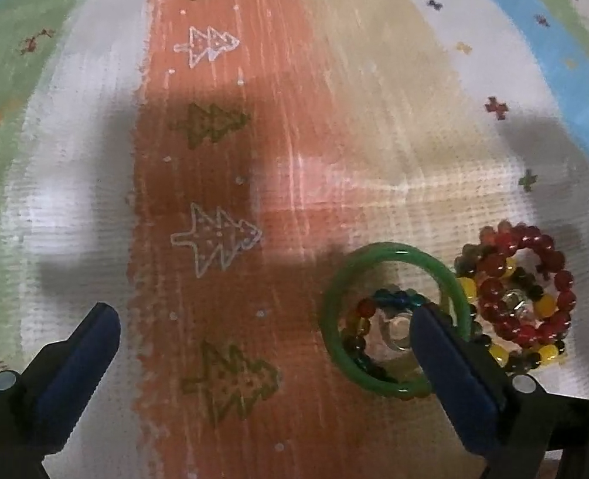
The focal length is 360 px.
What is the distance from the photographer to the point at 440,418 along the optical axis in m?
0.15

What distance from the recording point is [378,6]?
233mm

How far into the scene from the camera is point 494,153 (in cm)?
20.0

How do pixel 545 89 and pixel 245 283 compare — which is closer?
pixel 245 283

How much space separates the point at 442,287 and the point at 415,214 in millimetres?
41

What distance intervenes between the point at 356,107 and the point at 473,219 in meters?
0.10

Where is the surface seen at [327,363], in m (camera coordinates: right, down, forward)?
(0.016, 0.057, 0.157)

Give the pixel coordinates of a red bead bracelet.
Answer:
(551, 267)

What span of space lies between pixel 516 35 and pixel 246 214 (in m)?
0.30

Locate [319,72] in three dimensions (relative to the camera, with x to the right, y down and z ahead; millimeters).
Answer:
(17, -102, 205)

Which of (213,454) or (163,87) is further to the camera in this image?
(163,87)

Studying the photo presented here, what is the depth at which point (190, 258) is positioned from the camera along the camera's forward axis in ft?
0.54

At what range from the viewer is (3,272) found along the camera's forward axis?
0.15 metres

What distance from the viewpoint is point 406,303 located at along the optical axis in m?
0.17

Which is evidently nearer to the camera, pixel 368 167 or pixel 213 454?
pixel 213 454

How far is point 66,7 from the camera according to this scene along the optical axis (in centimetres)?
20.6

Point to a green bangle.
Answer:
(332, 320)

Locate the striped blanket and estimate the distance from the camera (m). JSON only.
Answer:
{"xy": [317, 85], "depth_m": 0.202}

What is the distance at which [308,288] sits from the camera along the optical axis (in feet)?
0.55

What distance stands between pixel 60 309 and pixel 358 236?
153 millimetres
